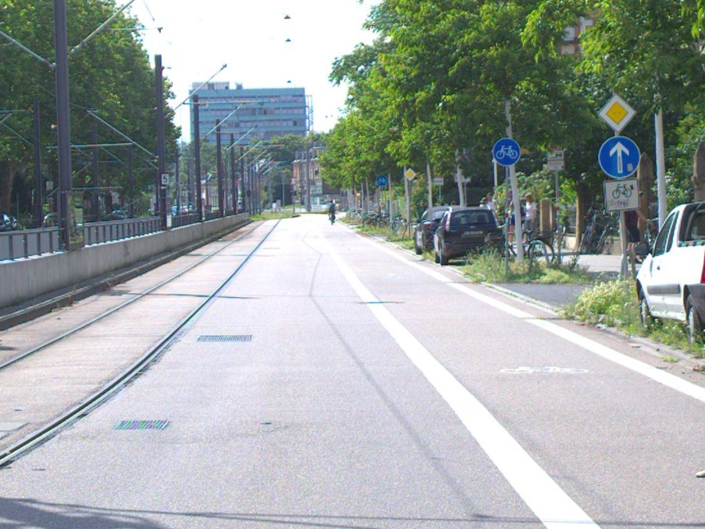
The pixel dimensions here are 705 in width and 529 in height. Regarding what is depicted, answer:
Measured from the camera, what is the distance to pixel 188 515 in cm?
1091

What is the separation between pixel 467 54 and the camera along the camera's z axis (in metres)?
48.2

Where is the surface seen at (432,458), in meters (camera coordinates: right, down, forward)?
(0.49, 1.18, 13.58)

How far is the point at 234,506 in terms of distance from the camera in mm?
11301

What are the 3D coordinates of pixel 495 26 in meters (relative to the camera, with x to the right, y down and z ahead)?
(3.10, -5.12, 47.92)

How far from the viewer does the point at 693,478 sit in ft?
41.2

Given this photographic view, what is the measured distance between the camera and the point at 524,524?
10599 mm

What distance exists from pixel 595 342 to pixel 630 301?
488cm

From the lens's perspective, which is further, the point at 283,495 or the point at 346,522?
the point at 283,495

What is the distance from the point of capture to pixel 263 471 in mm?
12983

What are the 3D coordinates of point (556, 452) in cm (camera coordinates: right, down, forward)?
(127, 117, 1387)

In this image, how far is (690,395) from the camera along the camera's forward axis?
715 inches

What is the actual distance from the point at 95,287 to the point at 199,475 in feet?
94.0

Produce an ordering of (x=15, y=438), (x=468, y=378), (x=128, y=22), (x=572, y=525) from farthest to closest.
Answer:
(x=128, y=22)
(x=468, y=378)
(x=15, y=438)
(x=572, y=525)

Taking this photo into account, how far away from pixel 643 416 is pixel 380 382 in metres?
3.70

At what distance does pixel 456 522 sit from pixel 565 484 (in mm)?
1656

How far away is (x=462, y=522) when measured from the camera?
35.4 feet

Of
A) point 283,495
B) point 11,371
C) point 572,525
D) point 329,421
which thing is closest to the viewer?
point 572,525

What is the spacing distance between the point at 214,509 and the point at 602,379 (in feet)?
30.2

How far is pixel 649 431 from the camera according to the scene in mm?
15147

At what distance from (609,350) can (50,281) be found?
16.4 m

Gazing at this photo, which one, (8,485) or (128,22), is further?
(128,22)

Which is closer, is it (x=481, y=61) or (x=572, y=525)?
(x=572, y=525)
